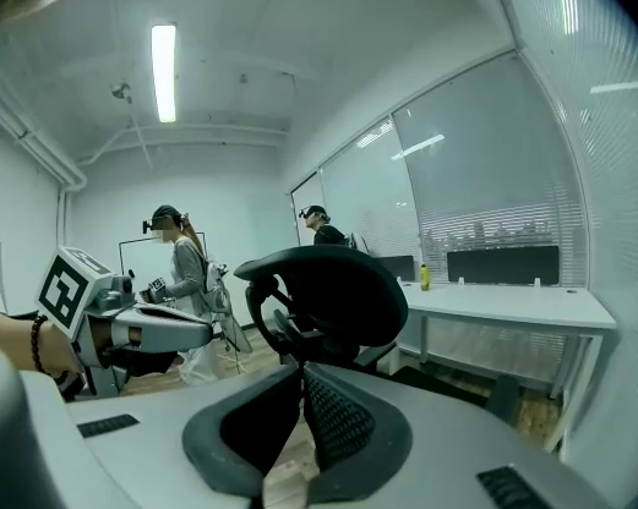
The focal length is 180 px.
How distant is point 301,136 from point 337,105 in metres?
0.889

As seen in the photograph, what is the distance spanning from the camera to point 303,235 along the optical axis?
330.3cm

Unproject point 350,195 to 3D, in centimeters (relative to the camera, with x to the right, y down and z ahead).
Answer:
(38.3, -70.9, 217.4)

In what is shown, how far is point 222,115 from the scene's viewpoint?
2.468 m

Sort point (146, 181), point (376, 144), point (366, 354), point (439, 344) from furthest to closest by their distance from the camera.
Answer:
point (146, 181), point (376, 144), point (439, 344), point (366, 354)

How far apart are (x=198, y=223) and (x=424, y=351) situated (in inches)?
138.99

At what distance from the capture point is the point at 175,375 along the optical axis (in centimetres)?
163.3

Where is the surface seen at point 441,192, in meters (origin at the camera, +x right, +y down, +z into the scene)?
(0.989, -0.511, 1.349)

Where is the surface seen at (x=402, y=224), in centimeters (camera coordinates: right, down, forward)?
(78.3, -28.9, 168.4)

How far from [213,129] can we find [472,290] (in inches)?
159.85

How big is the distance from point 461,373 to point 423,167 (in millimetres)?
1815

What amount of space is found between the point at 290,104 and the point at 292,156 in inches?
35.00

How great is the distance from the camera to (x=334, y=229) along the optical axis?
69.85 inches

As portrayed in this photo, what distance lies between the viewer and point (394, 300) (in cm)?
19.4

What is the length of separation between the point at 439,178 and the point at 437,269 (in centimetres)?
75.2

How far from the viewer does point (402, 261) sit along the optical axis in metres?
1.700

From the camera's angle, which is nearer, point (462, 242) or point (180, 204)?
point (462, 242)

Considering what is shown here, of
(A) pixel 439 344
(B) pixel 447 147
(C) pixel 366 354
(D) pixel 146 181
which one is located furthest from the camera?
(D) pixel 146 181

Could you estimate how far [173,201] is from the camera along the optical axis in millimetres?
2514

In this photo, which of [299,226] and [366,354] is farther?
[299,226]

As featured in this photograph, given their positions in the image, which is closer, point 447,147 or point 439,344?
point 447,147

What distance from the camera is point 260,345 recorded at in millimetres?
2426

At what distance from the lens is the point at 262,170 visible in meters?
3.365
